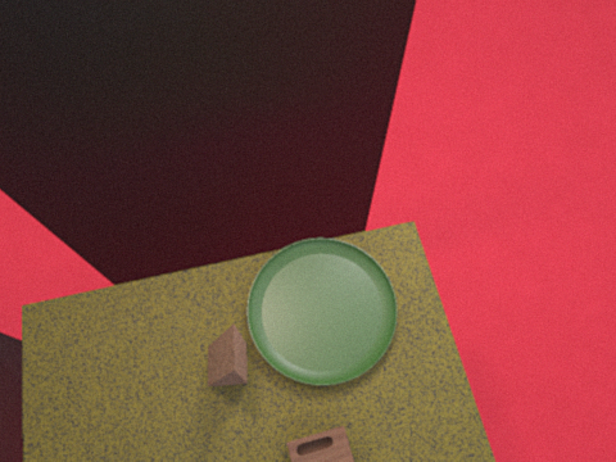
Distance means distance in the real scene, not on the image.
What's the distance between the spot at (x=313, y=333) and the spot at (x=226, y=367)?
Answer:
around 16.1 centimetres
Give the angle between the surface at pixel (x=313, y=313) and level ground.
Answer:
around 0°
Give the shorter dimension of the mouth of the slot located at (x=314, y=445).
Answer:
around 1.4 centimetres
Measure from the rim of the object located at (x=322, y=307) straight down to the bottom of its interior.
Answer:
around 1.5 centimetres
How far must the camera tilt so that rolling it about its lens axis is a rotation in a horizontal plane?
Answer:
around 23°
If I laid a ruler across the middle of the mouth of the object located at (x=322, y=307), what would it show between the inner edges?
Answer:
around 22.4 centimetres
